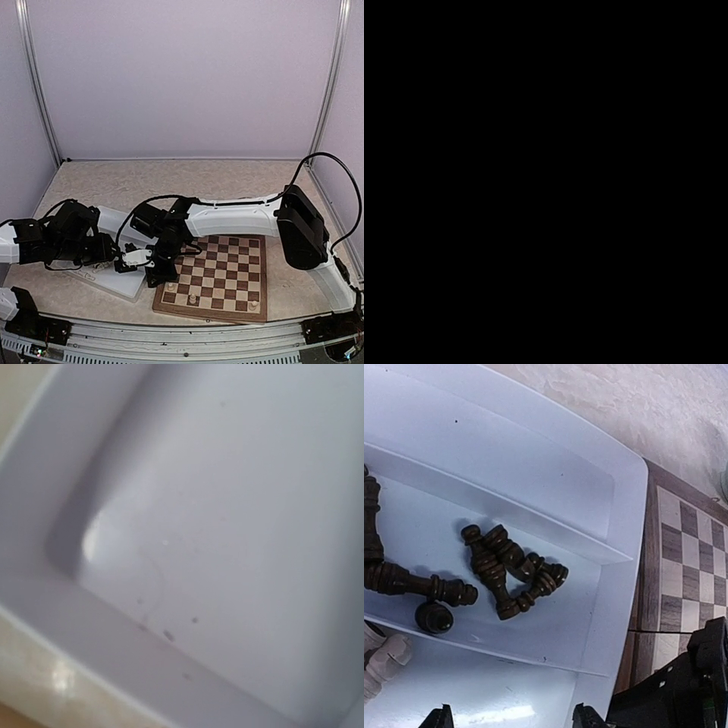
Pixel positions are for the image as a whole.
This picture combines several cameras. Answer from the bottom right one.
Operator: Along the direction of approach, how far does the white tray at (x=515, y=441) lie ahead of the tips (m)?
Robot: 0.162 m
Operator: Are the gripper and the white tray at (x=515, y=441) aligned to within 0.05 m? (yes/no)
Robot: no
